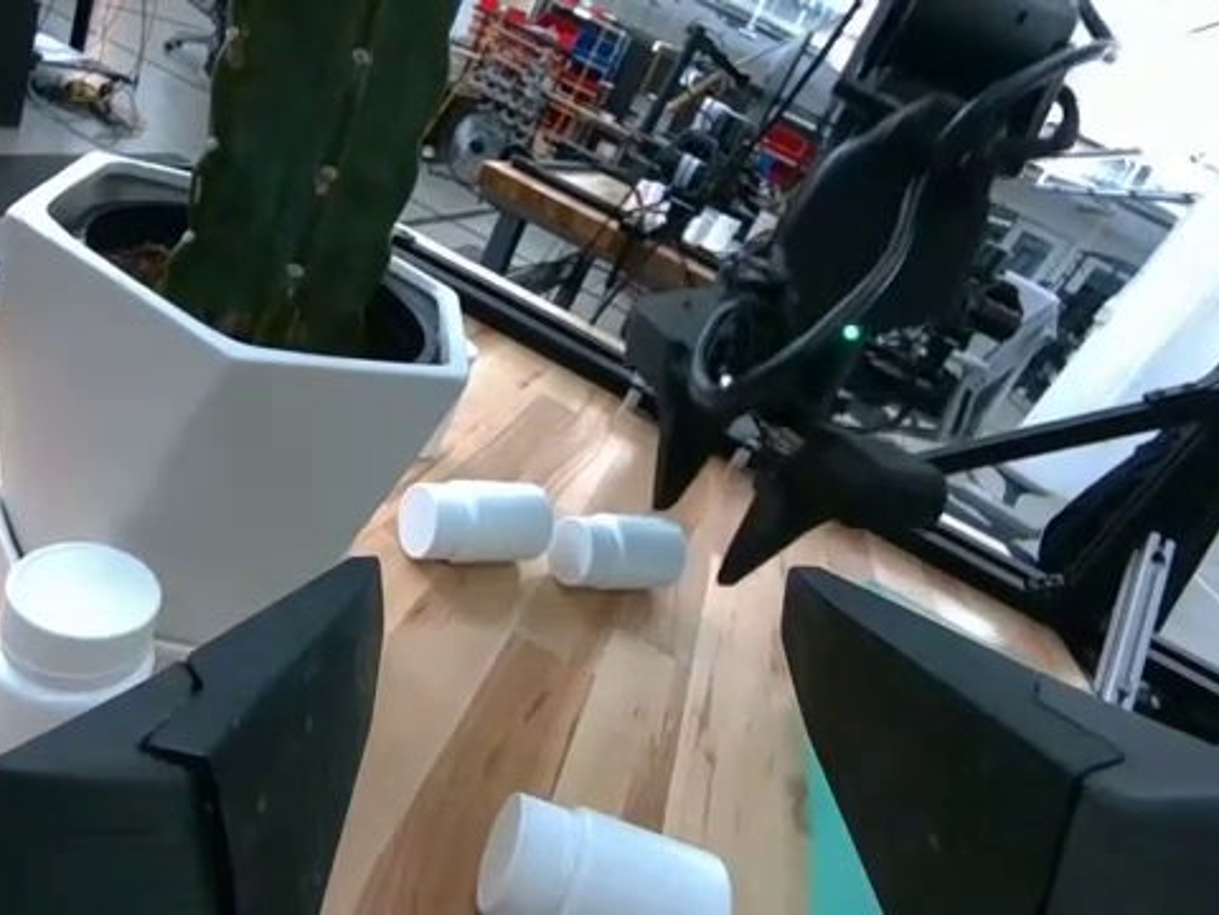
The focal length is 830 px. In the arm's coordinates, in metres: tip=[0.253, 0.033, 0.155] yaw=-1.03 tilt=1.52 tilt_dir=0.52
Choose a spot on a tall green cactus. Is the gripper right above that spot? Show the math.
Tall green cactus: at (331, 64)
Spot straight below the gripper: below the picture
Offset right in the picture: about -0.082 m
Offset up in the picture: about 0.135 m
Picture right, in the arm's axes = (cos(yaw), sin(yaw)) = (cos(-1.03), sin(-1.03)) = (0.515, -0.857)
Picture up, in the arm's axes = (-sin(yaw), cos(yaw)) = (0.857, 0.515)
Move = offset right * picture right + offset up * picture up = -0.082 * (0.515, -0.857) + 0.135 * (0.857, 0.515) = (0.073, 0.140) m
Goal = tip + move = (0.253, 0.033) + (0.073, 0.140) = (0.326, 0.173) m
Length of the move = sqrt(0.073^2 + 0.140^2) = 0.158 m
Lined up (within 0.02 m)? 0.158 >= 0.02, so no
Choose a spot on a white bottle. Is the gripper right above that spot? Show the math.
White bottle: at (67, 651)
Spot straight below the gripper: below the picture
Offset right in the picture: about -0.085 m
Offset up in the picture: about 0.065 m
Picture right, in the arm's axes = (cos(yaw), sin(yaw)) = (cos(-1.03), sin(-1.03)) = (0.515, -0.857)
Picture up, in the arm's axes = (-sin(yaw), cos(yaw)) = (0.857, 0.515)
Move = offset right * picture right + offset up * picture up = -0.085 * (0.515, -0.857) + 0.065 * (0.857, 0.515) = (0.012, 0.106) m
Goal = tip + move = (0.253, 0.033) + (0.012, 0.106) = (0.265, 0.139) m
Length of the move = sqrt(0.012^2 + 0.106^2) = 0.107 m
Lined up (within 0.02 m)? 0.107 >= 0.02, so no
